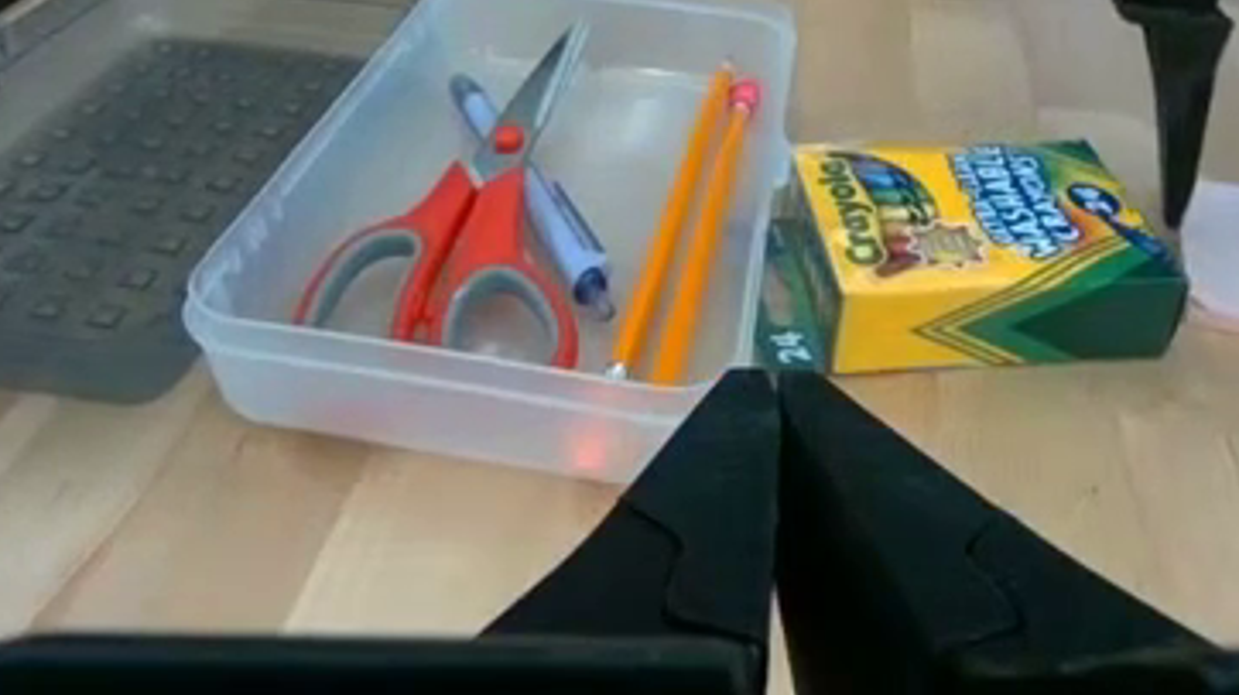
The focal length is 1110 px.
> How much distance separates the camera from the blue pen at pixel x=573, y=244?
12.4 inches
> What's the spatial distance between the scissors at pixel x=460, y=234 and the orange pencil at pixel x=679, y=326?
2.9 inches
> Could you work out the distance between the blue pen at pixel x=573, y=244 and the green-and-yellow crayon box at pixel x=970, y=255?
4.3 inches
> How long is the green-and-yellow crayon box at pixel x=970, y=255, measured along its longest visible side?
4.5 inches
